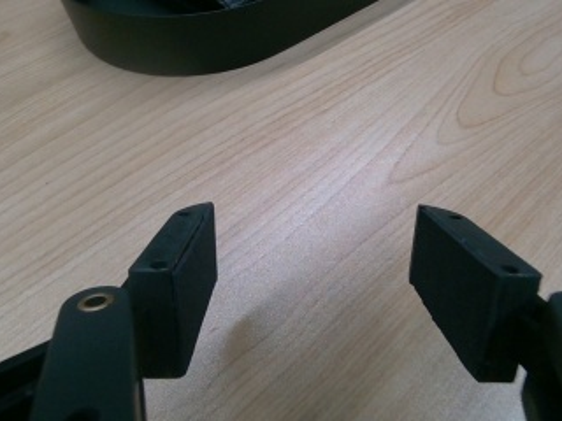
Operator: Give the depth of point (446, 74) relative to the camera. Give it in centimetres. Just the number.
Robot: 18.4
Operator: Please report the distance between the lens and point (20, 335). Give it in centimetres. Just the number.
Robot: 11.8
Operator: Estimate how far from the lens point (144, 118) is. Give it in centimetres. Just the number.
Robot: 17.3
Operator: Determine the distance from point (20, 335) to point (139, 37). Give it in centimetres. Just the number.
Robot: 13.3
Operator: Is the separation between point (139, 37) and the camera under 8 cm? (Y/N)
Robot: N
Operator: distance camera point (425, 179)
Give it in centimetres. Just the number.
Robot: 14.8
